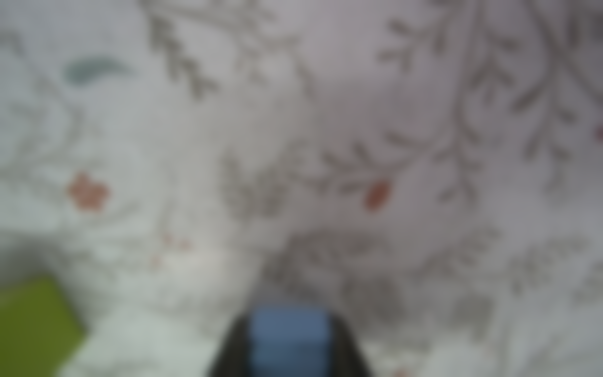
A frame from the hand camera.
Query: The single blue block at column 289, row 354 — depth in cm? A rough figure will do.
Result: Approximately 8 centimetres.
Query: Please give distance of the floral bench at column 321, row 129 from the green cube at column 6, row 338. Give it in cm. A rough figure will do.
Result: The distance is about 12 centimetres.
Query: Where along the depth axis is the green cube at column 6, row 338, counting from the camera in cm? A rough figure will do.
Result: Roughly 7 centimetres from the viewpoint.
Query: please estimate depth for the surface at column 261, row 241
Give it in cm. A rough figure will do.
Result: 9 centimetres from the camera.
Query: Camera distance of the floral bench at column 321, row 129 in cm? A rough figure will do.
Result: About 8 centimetres.
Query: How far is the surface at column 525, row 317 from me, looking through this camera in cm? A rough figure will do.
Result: Estimated at 10 centimetres.
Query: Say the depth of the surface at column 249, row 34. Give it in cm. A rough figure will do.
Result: Close to 7 centimetres.
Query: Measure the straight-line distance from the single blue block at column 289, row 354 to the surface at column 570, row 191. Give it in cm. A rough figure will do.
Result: Somewhere around 11 centimetres.
